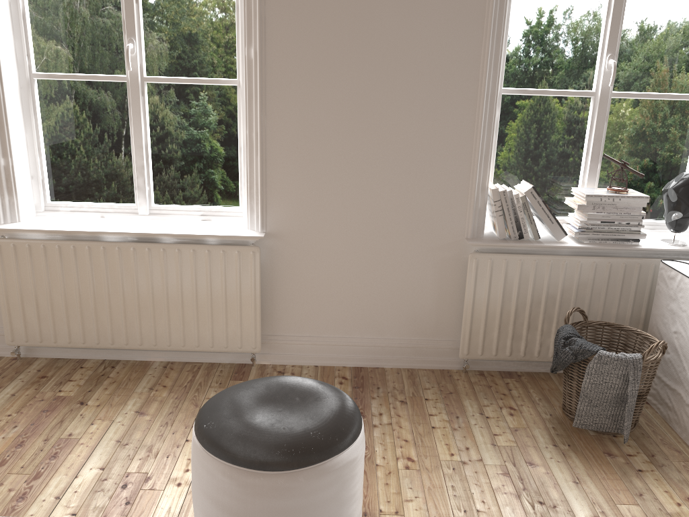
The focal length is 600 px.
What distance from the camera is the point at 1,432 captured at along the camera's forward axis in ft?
7.61

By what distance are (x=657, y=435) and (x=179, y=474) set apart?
1.90 meters

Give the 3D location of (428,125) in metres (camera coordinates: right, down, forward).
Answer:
(0.37, -0.59, 2.63)

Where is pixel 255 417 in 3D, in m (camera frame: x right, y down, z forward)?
(-0.26, 0.46, 1.71)

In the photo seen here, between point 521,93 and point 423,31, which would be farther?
point 521,93

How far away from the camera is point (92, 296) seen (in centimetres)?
277

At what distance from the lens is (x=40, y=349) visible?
2924 mm

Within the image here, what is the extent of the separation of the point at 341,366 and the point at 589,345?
116 cm

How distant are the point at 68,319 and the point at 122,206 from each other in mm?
594

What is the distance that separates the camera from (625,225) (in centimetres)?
273

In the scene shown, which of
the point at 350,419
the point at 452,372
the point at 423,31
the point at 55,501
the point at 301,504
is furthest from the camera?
the point at 452,372

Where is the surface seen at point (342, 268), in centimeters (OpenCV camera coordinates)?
(-1, 5, 282)

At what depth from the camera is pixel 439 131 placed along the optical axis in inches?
104

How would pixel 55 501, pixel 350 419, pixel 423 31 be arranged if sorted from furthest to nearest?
pixel 423 31
pixel 55 501
pixel 350 419

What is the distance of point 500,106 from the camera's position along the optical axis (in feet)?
9.15

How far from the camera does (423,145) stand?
8.70 ft

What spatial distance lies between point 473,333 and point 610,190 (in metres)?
0.91

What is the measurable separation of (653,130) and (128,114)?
2489 mm

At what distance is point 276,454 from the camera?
1563mm

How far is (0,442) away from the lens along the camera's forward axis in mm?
2259

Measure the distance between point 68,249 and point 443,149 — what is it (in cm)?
175

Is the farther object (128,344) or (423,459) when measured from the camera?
(128,344)

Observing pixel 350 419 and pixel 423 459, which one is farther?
pixel 423 459
